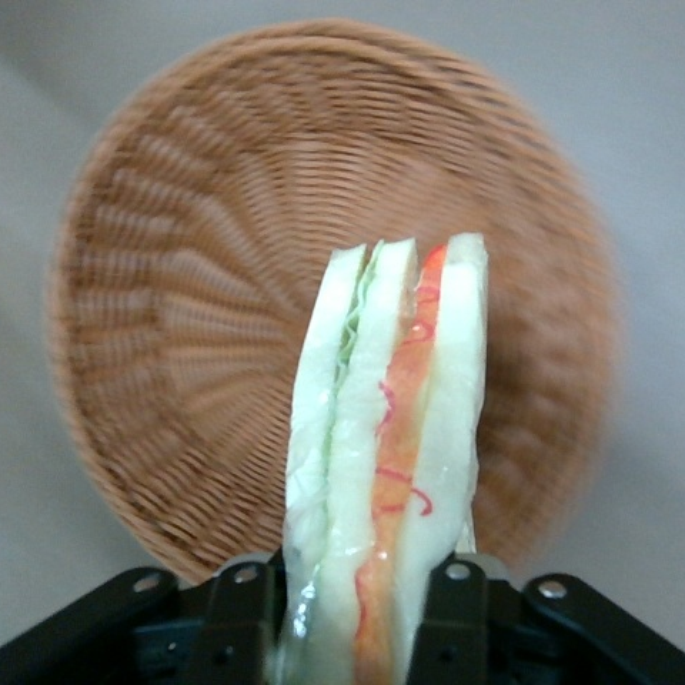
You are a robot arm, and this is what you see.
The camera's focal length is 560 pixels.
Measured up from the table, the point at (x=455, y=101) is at 50 millimeters.
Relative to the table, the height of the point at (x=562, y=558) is 0 millimeters.
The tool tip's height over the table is 150 millimeters.
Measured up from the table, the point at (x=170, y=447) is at 25 millimeters.
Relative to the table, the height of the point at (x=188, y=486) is 30 millimeters.
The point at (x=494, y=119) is 55 millimeters above the table.
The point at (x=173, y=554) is 56 millimeters above the table.
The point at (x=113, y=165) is 50 millimeters above the table.
